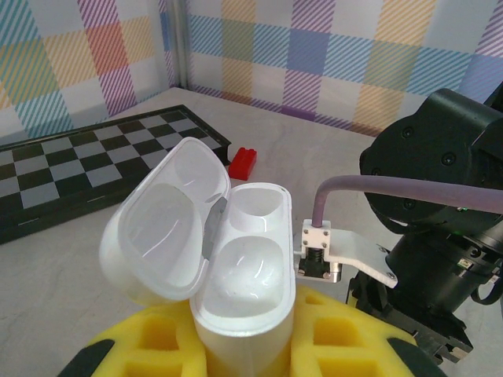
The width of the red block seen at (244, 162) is 1.4 inches.
